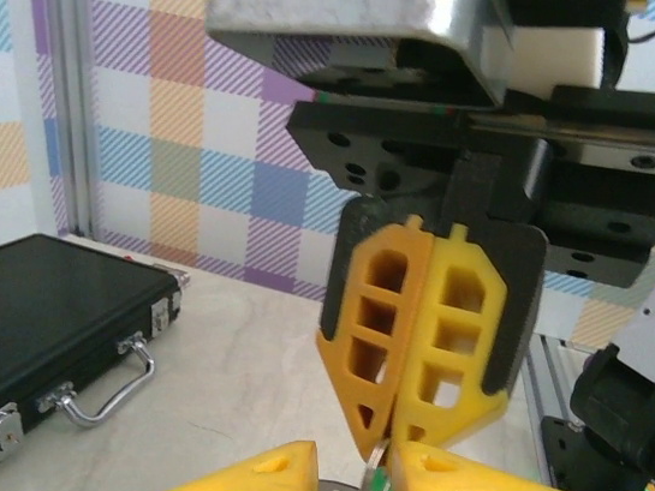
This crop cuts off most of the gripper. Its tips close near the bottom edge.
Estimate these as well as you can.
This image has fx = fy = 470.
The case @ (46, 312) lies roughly 45 cm from the fingertips.
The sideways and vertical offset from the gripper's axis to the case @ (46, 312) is 28 cm to the left and 14 cm down.
